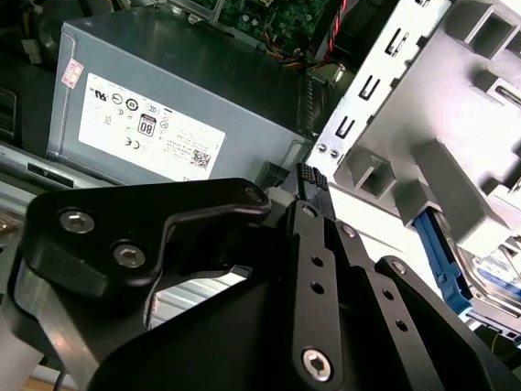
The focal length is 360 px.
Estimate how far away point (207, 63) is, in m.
0.223
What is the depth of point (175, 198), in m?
0.094
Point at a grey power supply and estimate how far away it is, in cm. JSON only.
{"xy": [164, 99], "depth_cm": 19.4}
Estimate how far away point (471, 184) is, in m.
0.282
